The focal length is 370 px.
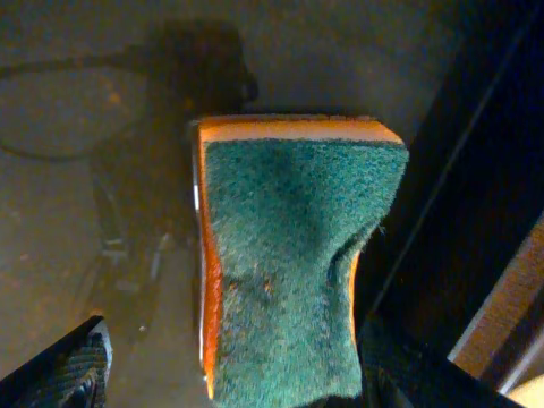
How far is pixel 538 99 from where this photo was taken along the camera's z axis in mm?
122

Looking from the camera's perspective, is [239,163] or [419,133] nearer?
[239,163]

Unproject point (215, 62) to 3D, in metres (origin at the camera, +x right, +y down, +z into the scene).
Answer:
(-0.018, -0.044, 0.114)

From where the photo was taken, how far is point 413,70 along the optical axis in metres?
0.13

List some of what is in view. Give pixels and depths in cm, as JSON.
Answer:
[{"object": "sponge", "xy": [289, 249], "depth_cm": 10.7}]

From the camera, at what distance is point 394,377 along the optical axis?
78 millimetres

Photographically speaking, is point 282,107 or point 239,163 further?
point 282,107

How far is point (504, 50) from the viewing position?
0.13 metres

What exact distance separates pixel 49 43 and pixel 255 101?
0.06 metres

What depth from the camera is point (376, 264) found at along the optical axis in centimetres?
15.0

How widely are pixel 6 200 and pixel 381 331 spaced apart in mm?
120

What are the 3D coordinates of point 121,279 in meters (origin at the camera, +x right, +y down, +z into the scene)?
(-0.056, 0.028, 0.132)

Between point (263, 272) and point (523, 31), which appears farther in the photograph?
point (523, 31)

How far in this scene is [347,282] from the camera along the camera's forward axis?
11.5 centimetres

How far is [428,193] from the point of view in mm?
144

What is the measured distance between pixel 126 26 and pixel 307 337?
0.11 m

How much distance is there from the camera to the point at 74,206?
0.12m

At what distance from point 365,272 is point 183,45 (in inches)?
4.21
